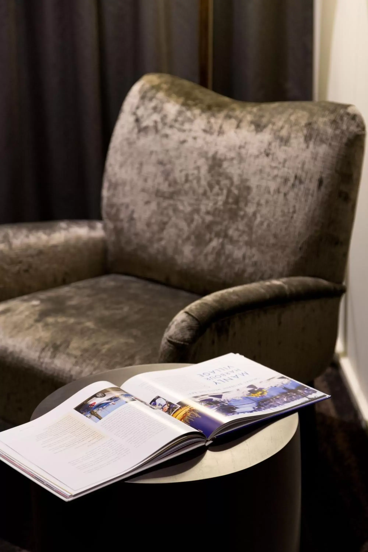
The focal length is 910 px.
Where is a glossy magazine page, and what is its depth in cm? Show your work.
Position in the image: (221, 393)
Endpoints: (125, 389), (327, 396)
Size in the image = √((327 - 125)² + (396 - 389)²) = 202 px
Real size ≈ 31.6 cm
Depth = focal length · real size / size in the image = 910 · 31.6 / 202 = 142.4 cm
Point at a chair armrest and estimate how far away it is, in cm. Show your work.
Position in the image: (260, 326)
Endpoints: (164, 334), (336, 319)
Size in the image = √((336 - 164)² + (334 - 319)²) = 173 px
Real size ≈ 33.1 cm
Depth = focal length · real size / size in the image = 910 · 33.1 / 173 = 174.1 cm
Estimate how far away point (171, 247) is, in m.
2.144
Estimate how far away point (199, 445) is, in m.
1.304
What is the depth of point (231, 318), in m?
1.662
